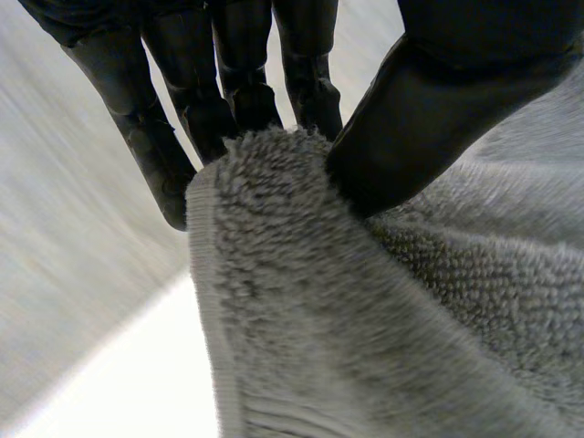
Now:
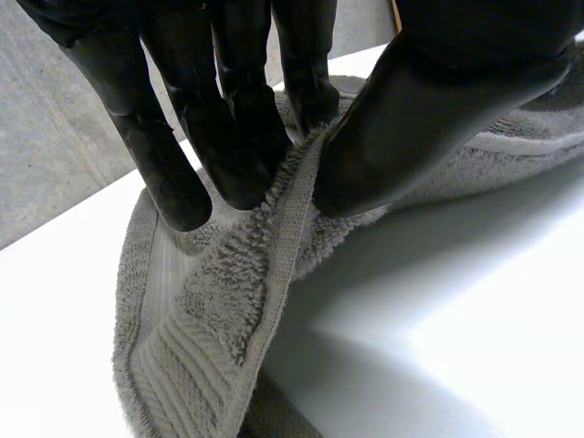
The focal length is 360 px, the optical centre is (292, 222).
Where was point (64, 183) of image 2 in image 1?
[128, 294]
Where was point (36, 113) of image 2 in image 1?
[97, 222]
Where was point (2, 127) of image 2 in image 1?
[63, 245]
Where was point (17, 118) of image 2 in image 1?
[78, 232]
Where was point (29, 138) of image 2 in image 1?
[91, 251]
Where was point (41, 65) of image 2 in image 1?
[101, 168]
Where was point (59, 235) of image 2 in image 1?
[128, 370]
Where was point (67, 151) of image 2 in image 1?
[131, 257]
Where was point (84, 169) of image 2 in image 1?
[148, 274]
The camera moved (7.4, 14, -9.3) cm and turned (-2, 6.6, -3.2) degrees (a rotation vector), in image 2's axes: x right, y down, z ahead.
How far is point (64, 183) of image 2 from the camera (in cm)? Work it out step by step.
Match in image 1: (128, 294)
Lens distortion: small
Without the rotation = (128, 294) rotated by (2, -6.6, 3.2) degrees = (72, 274)
Parallax in y = 274 − 183 = 91 px
Pixels from centre = 274 − 222 = 52 px
Depth = (focal length × move down − pixels from centre × move ahead) / parallax = (360 × 14 − 52 × (-9.3)) / 91 = (5040 − (-483.6)) / 91 = 5523.6 / 91 = 60.7 cm
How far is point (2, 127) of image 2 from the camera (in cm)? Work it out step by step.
Match in image 1: (63, 245)
Lens distortion: small
Without the rotation = (63, 245) rotated by (2, -6.6, 3.2) degrees = (-1, 219)
Parallax in y = 219 − 127 = 92 px
Pixels from centre = 219 − 222 = -3 px
Depth = (focal length × move down − pixels from centre × move ahead) / parallax = (360 × 14 − (-3) × (-9.3)) / 92 = (5040 − 27.9) / 92 = 5012.1 / 92 = 54.5 cm
